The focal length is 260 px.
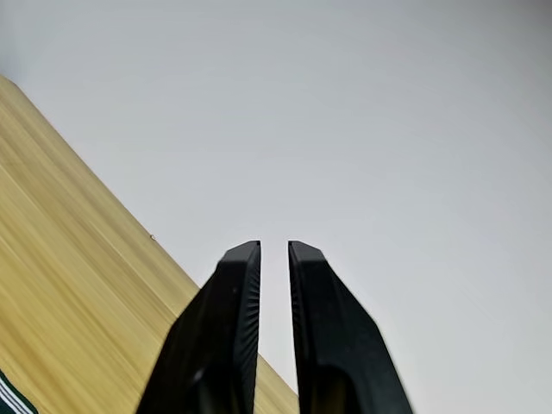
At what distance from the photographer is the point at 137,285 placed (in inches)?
21.56

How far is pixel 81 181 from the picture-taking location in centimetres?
68.6

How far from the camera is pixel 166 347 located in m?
0.06

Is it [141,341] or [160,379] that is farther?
[141,341]

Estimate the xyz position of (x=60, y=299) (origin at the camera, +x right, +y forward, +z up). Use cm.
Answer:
(-30.5, 37.1, -10.7)

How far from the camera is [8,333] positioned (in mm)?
278

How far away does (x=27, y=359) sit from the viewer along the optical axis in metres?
0.27

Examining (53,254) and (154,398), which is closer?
(154,398)

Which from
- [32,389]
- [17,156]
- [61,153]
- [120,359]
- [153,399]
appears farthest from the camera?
[61,153]

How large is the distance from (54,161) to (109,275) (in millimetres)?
376

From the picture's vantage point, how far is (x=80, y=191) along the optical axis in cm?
65.1

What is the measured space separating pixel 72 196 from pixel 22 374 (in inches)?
18.38

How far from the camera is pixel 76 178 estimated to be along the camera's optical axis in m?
0.68

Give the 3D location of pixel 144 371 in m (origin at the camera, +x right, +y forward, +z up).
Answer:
(-0.198, 0.396, -0.221)

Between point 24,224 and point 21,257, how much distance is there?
8.4 centimetres

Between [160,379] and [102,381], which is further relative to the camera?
[102,381]

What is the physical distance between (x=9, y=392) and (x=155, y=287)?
1.201ft

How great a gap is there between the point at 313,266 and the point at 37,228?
55.2cm

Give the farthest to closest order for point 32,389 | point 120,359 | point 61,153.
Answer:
point 61,153 > point 120,359 > point 32,389

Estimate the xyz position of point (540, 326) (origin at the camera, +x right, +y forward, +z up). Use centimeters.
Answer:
(72.8, 70.6, -28.1)

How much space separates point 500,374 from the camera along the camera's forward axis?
70.2 cm

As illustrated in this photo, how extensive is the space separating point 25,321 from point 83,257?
0.19 metres

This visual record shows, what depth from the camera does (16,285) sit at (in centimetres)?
33.2
